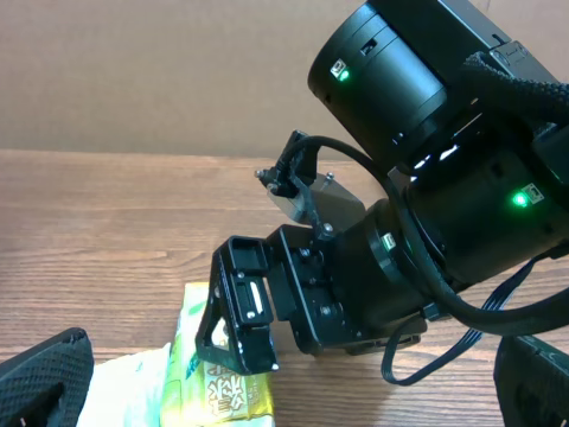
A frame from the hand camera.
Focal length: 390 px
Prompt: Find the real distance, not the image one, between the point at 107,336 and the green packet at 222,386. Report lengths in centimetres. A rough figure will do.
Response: Approx. 14 cm

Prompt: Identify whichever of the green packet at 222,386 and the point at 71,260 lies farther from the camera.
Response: The point at 71,260

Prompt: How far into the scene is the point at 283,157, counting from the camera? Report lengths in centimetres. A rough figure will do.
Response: Approx. 24 cm

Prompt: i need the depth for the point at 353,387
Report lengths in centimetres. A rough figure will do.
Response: Approx. 27 cm

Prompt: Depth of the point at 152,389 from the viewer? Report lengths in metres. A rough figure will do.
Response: Approx. 0.24 m

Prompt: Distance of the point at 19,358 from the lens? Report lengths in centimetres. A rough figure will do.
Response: Approx. 8 cm

